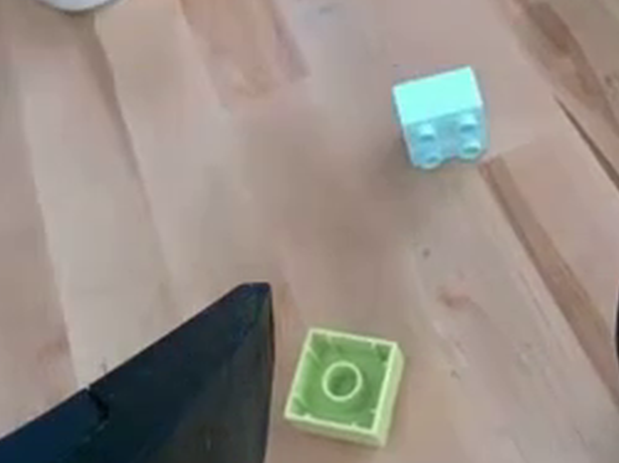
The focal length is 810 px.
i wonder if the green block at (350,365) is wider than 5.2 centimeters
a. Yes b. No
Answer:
b
